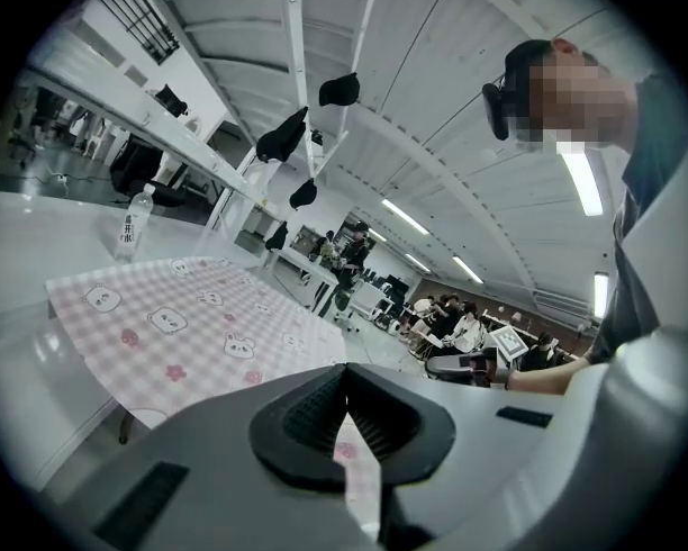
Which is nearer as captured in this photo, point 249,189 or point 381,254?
point 249,189

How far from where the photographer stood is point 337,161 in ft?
10.885

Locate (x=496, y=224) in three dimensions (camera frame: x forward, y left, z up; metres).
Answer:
(2.110, -2.411, 0.811)

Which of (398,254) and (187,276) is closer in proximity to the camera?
(187,276)

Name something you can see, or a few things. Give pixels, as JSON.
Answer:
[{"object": "bottle", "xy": [127, 228]}]

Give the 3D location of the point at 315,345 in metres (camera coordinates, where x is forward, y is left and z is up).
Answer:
(0.572, 0.101, -0.250)

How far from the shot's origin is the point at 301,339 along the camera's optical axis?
561 millimetres

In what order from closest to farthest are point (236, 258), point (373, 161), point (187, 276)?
point (187, 276)
point (236, 258)
point (373, 161)

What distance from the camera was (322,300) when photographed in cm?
166.0

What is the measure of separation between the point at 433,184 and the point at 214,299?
307.7 centimetres

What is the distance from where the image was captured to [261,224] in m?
4.119

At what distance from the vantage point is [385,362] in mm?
2307

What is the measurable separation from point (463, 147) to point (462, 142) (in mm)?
80

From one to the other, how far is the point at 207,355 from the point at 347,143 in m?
3.455

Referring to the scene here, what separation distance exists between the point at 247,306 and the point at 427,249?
448.5 centimetres

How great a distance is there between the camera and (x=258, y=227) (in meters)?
4.116

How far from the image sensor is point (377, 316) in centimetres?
410.4

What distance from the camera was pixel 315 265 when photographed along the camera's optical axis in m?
1.788
